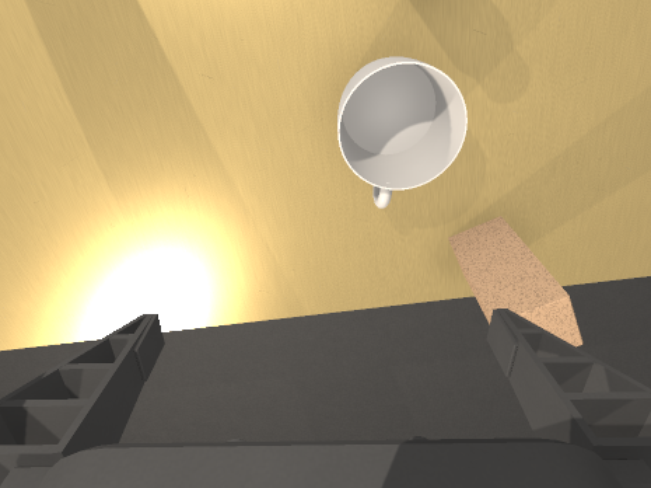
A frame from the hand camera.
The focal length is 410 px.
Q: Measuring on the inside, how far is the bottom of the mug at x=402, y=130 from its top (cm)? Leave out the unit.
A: 7.0
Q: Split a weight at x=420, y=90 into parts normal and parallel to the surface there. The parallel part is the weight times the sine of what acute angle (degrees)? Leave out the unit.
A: 0
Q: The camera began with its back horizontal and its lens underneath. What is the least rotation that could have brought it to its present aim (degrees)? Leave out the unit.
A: 31
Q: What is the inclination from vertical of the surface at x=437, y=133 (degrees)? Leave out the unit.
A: 5
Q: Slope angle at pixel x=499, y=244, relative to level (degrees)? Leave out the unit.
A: 90
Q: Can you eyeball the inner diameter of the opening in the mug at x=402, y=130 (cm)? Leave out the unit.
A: 9.0
